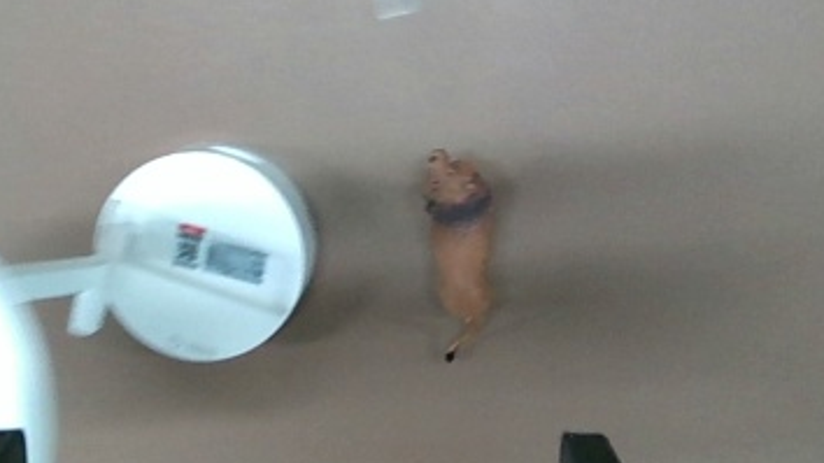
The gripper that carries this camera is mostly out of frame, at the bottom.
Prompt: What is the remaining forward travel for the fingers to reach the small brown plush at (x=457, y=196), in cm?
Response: about 26.7 cm

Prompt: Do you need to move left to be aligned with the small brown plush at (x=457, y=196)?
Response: no

